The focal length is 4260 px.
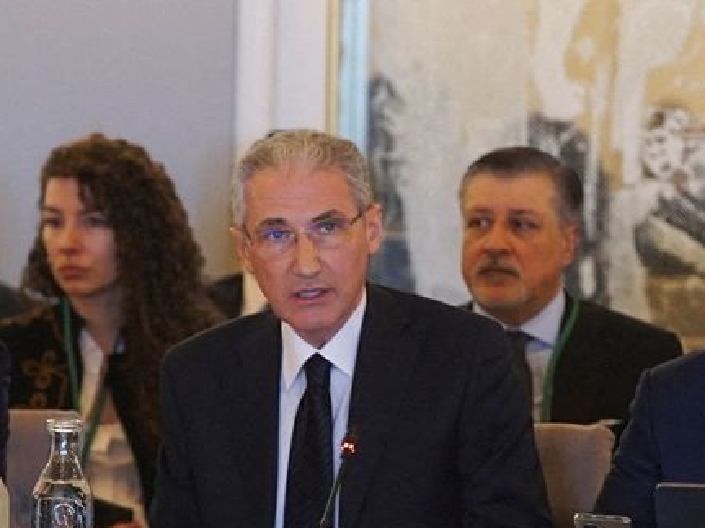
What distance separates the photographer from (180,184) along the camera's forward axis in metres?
12.0

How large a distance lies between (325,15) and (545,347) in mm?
1746

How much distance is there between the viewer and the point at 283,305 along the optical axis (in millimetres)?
7225

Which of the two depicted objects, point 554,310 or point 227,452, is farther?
point 554,310

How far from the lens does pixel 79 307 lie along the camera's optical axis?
34.5 ft

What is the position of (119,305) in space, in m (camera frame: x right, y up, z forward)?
(-0.57, -0.10, 10.53)

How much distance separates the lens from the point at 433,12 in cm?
1191

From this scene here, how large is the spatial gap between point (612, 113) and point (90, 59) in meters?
1.49

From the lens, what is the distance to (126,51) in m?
12.0

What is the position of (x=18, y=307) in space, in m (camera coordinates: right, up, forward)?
(-0.92, -0.12, 11.72)

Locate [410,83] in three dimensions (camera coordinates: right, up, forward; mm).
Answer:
(162, 505, 11921)

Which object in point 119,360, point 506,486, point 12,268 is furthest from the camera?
point 12,268

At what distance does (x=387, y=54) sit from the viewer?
11.9 metres

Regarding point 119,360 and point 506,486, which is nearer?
point 506,486

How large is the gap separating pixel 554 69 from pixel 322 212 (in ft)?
15.5

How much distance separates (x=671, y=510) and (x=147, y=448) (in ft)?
14.4

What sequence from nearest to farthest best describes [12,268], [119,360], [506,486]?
[506,486], [119,360], [12,268]

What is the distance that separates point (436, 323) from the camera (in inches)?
294

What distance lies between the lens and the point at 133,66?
12.0 m

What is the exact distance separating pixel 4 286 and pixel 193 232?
582 millimetres

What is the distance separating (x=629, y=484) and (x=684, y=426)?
0.14 meters

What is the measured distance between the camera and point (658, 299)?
11.9 metres

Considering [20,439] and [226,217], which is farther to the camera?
[226,217]
